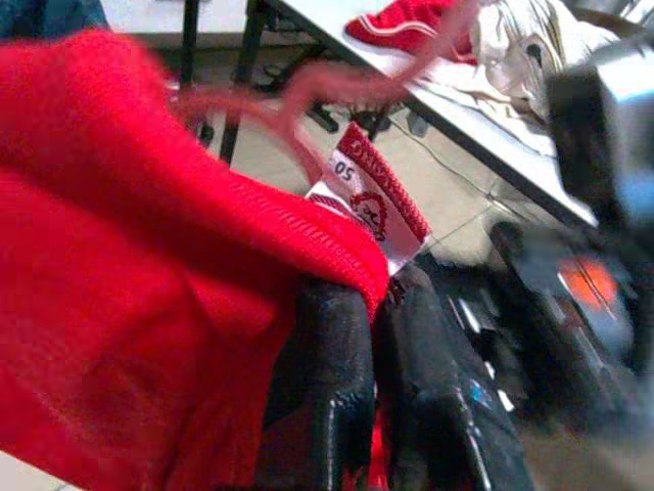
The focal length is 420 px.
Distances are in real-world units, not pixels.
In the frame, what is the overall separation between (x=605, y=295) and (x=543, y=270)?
0.017 metres

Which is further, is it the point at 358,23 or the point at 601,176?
the point at 358,23

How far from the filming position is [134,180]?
7.5 centimetres

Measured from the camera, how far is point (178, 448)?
0.369 ft

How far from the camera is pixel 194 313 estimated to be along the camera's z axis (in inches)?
3.90

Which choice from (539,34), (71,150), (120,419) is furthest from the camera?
(539,34)

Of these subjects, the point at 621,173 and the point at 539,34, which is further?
the point at 539,34

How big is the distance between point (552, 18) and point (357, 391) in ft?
2.011

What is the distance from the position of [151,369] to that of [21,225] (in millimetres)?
44

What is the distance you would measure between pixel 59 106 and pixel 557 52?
0.593m

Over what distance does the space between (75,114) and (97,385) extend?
2.61 inches

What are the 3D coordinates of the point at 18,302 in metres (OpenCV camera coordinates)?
(-0.073, 0.013, 0.096)

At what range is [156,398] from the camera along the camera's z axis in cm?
10.4

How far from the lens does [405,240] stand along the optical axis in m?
0.093

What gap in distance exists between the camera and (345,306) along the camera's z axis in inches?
2.78

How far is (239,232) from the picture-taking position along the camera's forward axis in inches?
3.00

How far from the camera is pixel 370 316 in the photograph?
0.247 ft

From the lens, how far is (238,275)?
0.088 metres

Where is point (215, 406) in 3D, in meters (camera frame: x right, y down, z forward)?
(-0.028, 0.039, 0.100)

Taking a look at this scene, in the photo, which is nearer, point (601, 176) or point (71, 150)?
point (71, 150)

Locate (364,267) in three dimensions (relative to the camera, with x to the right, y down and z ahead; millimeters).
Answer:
(6, 4, 76)

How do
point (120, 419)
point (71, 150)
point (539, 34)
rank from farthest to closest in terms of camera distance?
point (539, 34), point (120, 419), point (71, 150)

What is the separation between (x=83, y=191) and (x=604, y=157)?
0.133 meters
